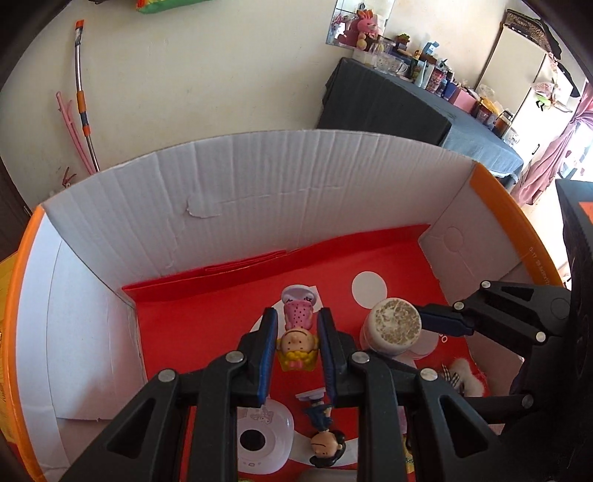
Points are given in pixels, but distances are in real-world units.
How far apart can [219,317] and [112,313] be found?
0.221ft

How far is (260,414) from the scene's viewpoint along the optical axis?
9.0 cm

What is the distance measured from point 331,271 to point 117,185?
139mm

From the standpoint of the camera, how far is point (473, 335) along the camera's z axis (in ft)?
0.461

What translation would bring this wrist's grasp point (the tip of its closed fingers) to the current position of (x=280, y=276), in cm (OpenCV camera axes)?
(-1.1, -2.2, 2.0)

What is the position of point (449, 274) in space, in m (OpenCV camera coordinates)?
(0.130, 0.014, 0.164)

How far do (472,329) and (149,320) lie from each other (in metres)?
0.207

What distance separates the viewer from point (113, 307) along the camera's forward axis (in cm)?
9.7

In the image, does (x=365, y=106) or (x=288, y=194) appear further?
(x=365, y=106)

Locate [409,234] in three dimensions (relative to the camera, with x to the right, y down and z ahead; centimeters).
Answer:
(9.5, -2.0, 17.5)

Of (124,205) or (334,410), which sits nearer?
(124,205)

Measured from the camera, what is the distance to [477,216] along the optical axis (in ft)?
0.423

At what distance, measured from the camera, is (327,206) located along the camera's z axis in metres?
0.120

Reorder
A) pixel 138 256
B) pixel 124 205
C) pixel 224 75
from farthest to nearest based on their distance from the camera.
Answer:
1. pixel 224 75
2. pixel 138 256
3. pixel 124 205

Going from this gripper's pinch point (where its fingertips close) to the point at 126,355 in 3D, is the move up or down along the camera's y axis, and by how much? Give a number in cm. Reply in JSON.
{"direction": "down", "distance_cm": 2.1}

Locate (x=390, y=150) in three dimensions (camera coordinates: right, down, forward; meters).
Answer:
(0.048, -0.055, 0.101)

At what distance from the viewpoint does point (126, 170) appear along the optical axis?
0.060 m

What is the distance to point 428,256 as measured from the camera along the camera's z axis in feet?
0.600

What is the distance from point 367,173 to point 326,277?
0.252ft

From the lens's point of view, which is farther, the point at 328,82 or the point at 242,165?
the point at 328,82

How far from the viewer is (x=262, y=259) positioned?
0.134m

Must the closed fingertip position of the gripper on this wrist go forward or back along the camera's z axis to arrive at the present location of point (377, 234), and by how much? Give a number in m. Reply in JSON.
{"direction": "forward", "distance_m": 0.029}

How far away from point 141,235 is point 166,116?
92.3cm

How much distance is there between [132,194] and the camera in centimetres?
6.9

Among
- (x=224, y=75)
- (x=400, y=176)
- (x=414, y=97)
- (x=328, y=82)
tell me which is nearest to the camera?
(x=400, y=176)

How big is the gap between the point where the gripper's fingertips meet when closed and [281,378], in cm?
3.8

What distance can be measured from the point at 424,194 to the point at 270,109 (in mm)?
946
